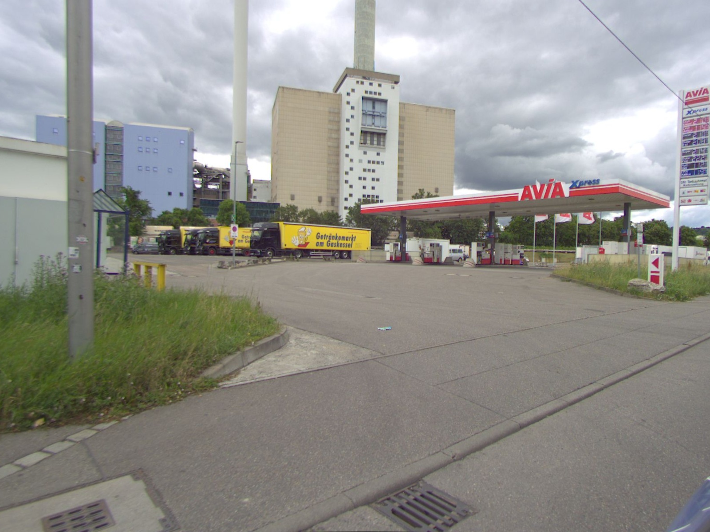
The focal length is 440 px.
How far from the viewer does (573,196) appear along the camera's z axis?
29.5 m

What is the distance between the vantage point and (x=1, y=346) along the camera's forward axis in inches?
159

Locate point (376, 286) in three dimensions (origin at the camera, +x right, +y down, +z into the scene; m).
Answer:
(0.89, 0.79, 17.98)

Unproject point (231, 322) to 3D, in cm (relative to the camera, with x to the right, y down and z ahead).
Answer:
(-181, 80, 654)

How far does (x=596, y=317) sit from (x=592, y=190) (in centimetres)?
1957

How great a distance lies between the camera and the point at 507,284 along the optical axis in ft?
59.5

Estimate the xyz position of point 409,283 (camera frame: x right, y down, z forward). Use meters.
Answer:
(2.31, 0.74, 18.56)

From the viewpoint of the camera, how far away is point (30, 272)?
27.7 feet

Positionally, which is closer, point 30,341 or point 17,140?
point 30,341

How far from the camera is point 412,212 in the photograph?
143ft

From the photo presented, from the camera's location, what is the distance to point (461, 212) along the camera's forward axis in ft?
140

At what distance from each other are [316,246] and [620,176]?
34.1 meters

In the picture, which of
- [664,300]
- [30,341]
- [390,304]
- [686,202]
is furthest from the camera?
[686,202]

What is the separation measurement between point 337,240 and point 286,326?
47.1m

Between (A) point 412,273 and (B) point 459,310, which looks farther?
(A) point 412,273

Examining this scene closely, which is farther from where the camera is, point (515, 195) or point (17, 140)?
point (515, 195)

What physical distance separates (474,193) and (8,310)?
30858 mm

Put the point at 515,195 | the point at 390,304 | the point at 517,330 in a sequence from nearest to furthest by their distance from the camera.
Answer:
1. the point at 517,330
2. the point at 390,304
3. the point at 515,195

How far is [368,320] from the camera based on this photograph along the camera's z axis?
29.3 feet

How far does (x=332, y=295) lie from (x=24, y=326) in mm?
10034

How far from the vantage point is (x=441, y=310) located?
10858mm

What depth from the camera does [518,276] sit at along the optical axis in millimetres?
22207

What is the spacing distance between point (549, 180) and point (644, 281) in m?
14.1
